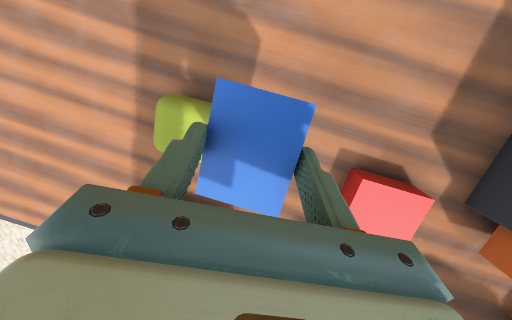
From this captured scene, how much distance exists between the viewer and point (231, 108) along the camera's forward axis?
0.136 m

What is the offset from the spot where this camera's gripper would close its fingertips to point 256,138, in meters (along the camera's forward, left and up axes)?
(-0.013, -0.003, 0.005)

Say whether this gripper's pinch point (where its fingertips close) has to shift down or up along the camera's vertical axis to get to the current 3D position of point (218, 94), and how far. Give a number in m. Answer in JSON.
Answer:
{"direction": "up", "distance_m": 0.033}

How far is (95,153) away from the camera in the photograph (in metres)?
0.341

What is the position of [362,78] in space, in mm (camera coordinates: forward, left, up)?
(264, -135, 103)

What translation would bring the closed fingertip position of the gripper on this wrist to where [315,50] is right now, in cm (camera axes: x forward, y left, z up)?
(10.8, -7.7, 12.7)

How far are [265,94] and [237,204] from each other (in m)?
0.081

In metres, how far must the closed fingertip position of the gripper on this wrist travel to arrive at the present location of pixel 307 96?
0.162

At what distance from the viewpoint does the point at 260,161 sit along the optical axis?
144 mm

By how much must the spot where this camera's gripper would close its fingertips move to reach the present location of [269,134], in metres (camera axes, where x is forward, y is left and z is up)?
(-0.015, -0.011, 0.007)

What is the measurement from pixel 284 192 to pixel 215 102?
78 mm

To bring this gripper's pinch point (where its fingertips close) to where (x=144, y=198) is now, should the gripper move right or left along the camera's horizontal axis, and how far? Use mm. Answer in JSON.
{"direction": "left", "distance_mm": 30}

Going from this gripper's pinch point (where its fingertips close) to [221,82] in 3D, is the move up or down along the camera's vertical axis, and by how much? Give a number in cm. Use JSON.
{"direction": "up", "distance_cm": 4.0}

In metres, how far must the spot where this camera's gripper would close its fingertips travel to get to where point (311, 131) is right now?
0.162

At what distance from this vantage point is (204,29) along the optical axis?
0.880ft

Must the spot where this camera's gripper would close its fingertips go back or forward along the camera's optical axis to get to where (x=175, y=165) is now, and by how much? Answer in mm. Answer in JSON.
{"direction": "back", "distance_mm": 56}

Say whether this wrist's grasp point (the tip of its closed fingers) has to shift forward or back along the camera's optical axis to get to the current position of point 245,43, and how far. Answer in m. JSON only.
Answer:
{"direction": "forward", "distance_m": 0.115}

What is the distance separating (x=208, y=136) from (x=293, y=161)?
0.199 ft

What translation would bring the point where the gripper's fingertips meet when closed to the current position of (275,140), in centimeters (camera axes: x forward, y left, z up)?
(-1.4, -1.5, 0.3)

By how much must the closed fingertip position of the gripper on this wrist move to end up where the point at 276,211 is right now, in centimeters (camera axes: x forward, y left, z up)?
(0.1, -1.8, -4.8)
